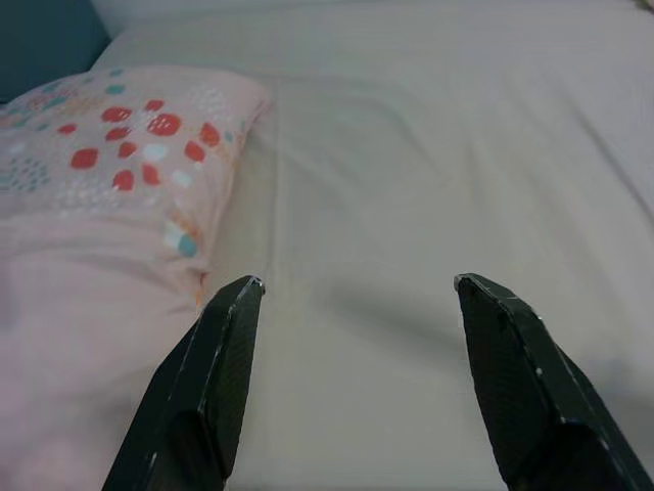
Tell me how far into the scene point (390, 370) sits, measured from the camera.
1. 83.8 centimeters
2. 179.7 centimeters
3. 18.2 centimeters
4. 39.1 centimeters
4.
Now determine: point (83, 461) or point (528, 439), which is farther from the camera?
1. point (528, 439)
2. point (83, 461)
2.
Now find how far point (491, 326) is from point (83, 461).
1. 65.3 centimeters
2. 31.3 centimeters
2.
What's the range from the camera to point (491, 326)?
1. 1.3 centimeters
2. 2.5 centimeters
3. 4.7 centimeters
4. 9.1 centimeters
4.
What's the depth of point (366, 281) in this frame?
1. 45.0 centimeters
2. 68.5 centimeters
1.
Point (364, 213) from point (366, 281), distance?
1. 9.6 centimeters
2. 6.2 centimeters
1.
